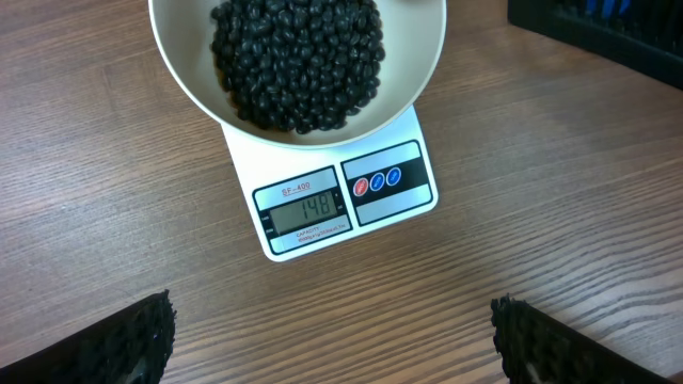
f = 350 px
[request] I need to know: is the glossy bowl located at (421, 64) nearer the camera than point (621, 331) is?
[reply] Yes
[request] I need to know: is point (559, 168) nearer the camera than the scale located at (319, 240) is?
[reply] No
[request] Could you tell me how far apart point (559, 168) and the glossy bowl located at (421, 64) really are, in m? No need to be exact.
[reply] 0.20 m
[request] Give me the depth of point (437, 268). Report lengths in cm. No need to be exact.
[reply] 31 cm
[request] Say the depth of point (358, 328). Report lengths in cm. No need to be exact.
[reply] 30 cm
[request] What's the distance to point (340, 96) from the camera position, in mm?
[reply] 249 mm
